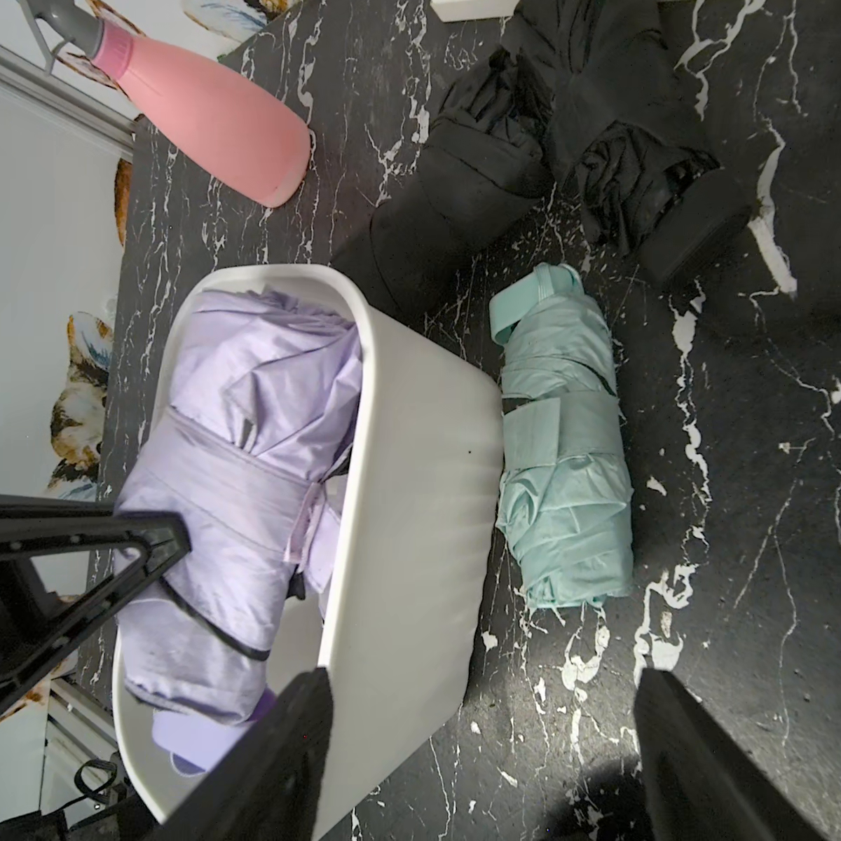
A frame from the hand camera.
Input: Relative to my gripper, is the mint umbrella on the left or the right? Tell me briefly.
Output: My answer: right.
